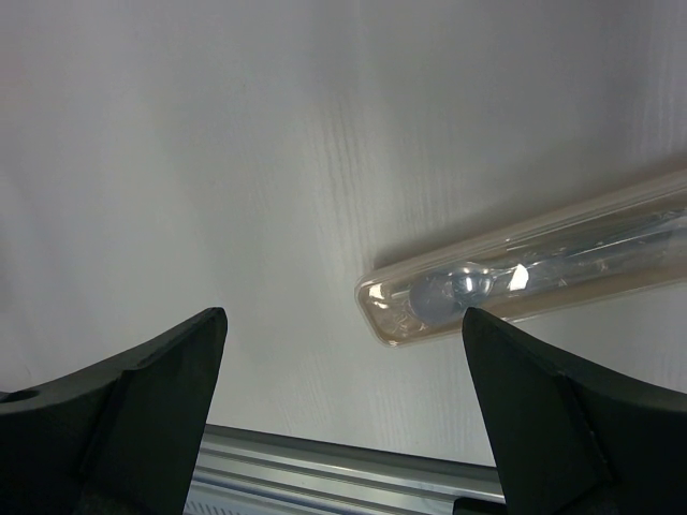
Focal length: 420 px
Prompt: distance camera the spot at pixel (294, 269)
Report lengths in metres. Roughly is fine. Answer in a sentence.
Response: The range from the camera to the spot at pixel (294, 269) is 0.29 m.

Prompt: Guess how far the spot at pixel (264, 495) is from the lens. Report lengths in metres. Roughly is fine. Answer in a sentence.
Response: The spot at pixel (264, 495) appears at a camera distance of 0.42 m.

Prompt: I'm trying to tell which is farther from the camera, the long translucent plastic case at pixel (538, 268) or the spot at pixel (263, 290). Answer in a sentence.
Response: Measured from the camera, the farther of the long translucent plastic case at pixel (538, 268) and the spot at pixel (263, 290) is the spot at pixel (263, 290).

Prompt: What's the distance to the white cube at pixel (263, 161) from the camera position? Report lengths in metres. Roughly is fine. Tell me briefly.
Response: The camera can't see the white cube from here.

